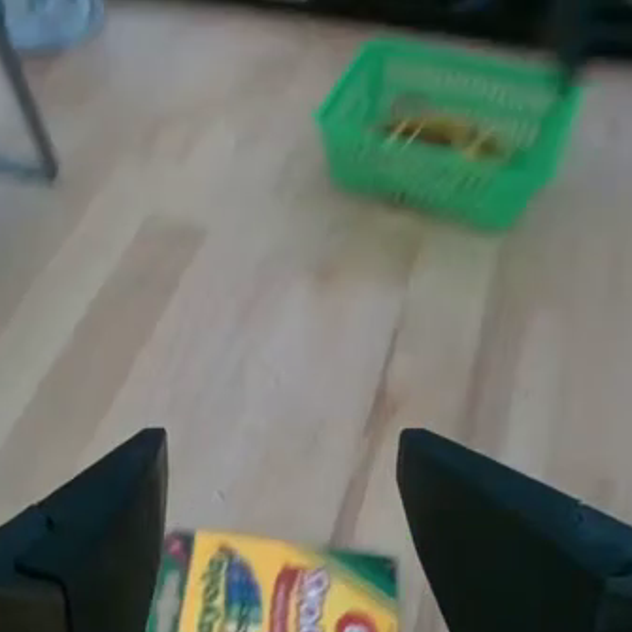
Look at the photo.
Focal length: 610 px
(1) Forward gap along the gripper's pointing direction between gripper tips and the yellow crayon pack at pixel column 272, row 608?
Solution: 5.0 inches
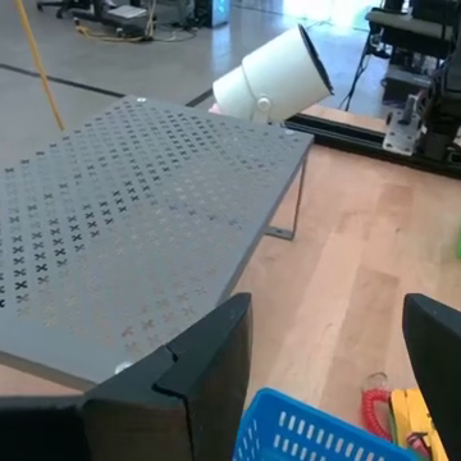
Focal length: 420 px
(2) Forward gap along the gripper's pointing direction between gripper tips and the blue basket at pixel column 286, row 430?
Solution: 5.2 inches
